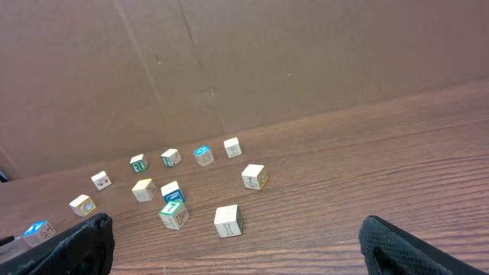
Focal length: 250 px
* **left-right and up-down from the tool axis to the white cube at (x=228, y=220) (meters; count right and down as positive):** (-0.02, 0.16)
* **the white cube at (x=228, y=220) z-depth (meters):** 0.33
